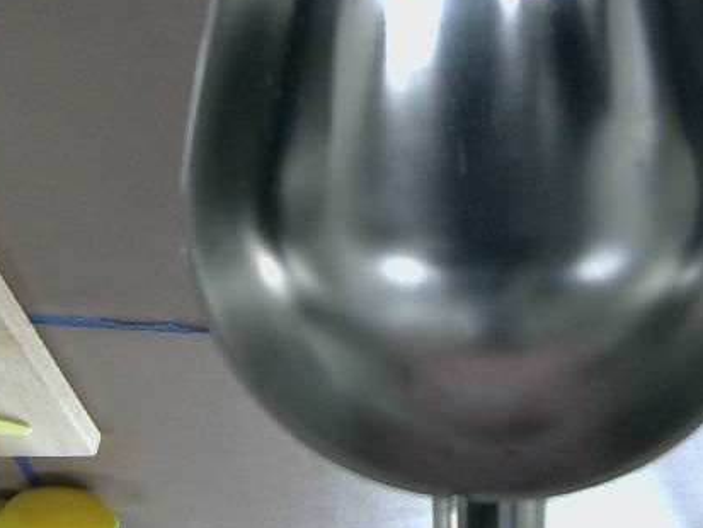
Of the surface at x=293, y=489 and the surface at x=506, y=510, which sits deeper in the scene?
The surface at x=293, y=489
Between the surface at x=511, y=34 and the surface at x=235, y=438, which is nearer the lens?
The surface at x=511, y=34
Is the distance from the camera to the surface at x=533, y=87 smaller than the distance from the camera to the surface at x=174, y=285? Answer yes or no.
Yes
please estimate depth for the surface at x=485, y=516
10.7 cm
